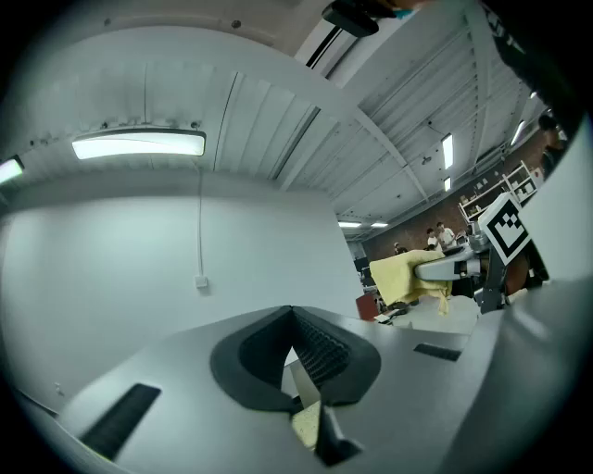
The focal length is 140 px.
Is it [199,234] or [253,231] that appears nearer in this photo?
[199,234]

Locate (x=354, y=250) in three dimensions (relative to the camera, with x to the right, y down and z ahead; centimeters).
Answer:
(212.4, 45.6, 473.2)

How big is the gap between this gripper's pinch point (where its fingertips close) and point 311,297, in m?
1.334

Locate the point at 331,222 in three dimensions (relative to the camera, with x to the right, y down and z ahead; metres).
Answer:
(0.525, -0.216, 1.960)

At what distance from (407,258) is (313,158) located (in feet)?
5.777

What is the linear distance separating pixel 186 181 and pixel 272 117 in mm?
1019

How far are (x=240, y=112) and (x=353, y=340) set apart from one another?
1.515m

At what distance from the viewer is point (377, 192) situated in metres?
2.647

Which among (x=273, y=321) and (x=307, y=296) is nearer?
(x=273, y=321)

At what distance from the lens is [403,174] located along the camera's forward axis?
2211 mm

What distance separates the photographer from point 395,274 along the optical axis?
0.733 feet

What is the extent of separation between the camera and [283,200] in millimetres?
1647

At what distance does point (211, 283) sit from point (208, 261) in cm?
17.4

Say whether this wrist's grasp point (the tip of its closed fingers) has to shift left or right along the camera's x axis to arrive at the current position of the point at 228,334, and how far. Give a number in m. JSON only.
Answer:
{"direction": "left", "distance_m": 0.044}

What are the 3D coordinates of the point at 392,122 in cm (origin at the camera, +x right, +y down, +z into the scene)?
(122.1, -144.1, 123.6)

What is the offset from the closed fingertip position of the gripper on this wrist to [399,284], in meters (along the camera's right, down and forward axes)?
(0.182, 0.032, 0.101)

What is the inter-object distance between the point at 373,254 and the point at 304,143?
16.711ft

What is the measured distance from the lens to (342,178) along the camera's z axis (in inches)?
81.99

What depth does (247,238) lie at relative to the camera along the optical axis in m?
1.228

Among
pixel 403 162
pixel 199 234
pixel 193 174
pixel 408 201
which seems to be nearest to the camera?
pixel 199 234

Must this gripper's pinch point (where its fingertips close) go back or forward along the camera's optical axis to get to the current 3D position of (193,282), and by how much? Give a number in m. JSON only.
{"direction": "forward", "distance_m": 0.752}

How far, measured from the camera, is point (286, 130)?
1.214m

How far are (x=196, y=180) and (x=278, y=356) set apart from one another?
157.4cm

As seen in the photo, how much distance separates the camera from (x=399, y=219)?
445.5 cm

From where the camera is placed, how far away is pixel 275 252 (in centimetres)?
131.9

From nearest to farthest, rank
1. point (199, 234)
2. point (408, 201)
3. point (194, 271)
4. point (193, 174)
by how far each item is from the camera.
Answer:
point (194, 271) → point (199, 234) → point (193, 174) → point (408, 201)

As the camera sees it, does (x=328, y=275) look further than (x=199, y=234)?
Yes
